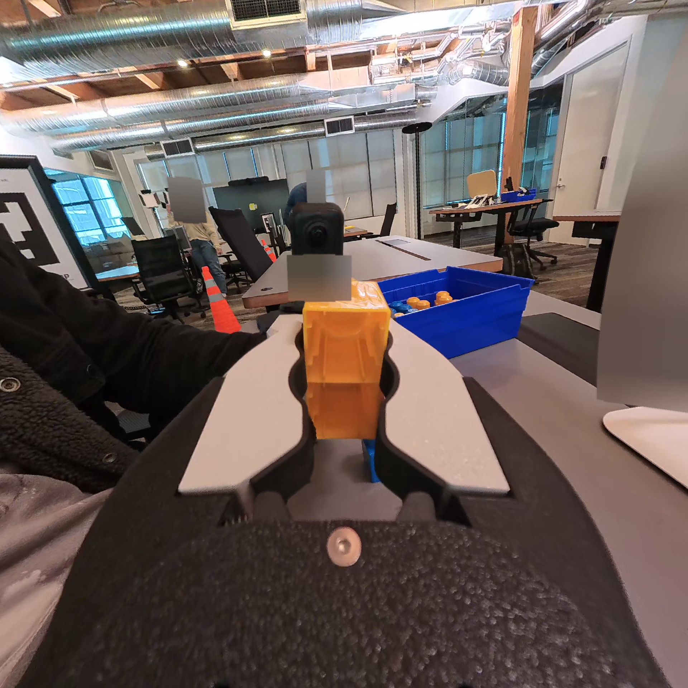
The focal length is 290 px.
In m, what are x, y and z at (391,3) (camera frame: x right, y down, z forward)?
(0.454, -3.280, 2.780)

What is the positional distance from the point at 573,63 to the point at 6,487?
266.77 inches

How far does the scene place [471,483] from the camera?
0.06 metres

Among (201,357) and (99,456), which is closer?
(99,456)

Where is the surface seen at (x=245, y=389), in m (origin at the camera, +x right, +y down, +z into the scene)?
(-0.030, 0.014, 0.089)

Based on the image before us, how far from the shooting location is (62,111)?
4029mm

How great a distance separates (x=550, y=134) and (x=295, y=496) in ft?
22.51

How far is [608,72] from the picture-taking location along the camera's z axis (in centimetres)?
380.6

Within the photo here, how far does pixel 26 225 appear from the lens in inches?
24.89

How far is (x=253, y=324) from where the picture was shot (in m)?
0.78

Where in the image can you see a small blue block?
[369,461]

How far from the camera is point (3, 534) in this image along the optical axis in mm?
237

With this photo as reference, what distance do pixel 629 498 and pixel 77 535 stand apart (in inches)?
19.09

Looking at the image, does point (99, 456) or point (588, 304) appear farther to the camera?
point (588, 304)

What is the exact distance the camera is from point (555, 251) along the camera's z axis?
4.46 m

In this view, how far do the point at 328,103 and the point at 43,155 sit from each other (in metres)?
4.59

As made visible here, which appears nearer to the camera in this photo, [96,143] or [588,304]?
[588,304]

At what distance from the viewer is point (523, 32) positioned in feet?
10.92
